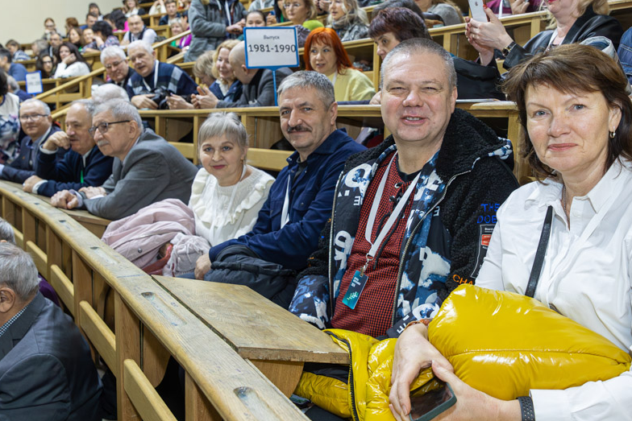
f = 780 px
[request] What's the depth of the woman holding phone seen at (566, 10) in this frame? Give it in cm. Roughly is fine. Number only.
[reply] 288
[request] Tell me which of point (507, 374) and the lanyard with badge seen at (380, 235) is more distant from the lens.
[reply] lanyard with badge seen at (380, 235)
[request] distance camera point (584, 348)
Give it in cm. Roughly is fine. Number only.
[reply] 158
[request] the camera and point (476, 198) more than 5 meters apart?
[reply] no
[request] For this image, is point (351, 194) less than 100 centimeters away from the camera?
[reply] no
